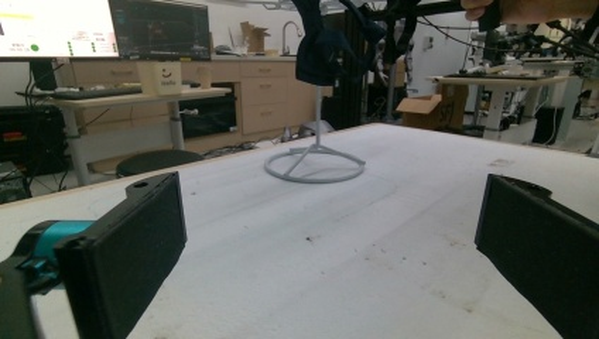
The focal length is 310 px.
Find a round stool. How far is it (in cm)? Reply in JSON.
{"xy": [154, 160], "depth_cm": 118.4}
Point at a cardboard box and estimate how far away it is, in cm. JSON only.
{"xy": [431, 112], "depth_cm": 218.6}
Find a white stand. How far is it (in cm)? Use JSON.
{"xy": [348, 173], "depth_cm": 39.8}
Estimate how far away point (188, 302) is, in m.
0.181
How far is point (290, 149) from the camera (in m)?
0.478
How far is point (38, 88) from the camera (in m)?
1.399
